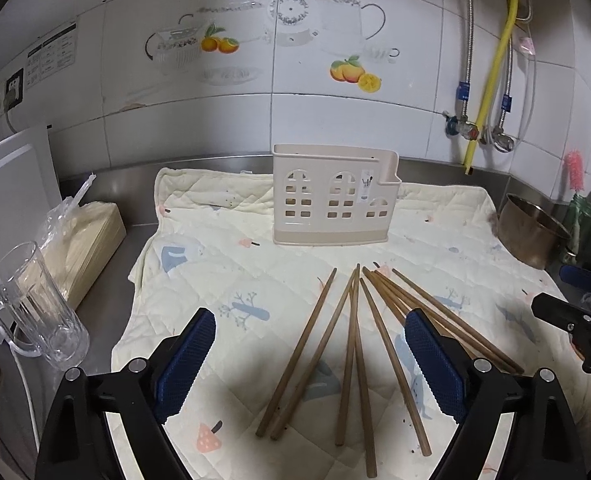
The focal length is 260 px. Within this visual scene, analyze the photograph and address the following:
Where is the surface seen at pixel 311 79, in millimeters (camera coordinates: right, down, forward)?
(24, -279, 388)

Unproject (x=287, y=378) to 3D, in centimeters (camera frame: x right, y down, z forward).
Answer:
(-0.9, 13.0, 21.7)

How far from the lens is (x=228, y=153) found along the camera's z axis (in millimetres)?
440

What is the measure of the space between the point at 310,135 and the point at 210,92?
19.8cm

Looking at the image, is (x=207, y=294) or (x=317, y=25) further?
(x=317, y=25)

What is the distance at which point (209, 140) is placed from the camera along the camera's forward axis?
0.424 meters

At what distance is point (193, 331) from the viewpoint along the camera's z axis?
89 mm

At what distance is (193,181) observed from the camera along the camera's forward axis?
40.9cm

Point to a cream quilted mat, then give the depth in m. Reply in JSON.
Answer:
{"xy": [240, 272], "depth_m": 0.342}

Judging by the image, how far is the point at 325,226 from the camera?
0.387m

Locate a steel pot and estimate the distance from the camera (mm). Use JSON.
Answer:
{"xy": [530, 230], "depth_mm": 336}

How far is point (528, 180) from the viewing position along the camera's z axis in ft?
1.544

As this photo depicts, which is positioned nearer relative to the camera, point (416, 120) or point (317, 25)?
point (317, 25)

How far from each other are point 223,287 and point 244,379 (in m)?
0.131

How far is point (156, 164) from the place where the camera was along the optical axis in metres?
0.403

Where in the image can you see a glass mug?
(34, 305)

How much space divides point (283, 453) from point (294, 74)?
507 mm

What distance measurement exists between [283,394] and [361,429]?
3.01 inches

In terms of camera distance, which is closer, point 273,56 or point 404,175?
point 273,56

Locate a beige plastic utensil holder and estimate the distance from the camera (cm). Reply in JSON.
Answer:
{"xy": [335, 196], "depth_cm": 35.9}

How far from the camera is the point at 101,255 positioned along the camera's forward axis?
0.333 metres
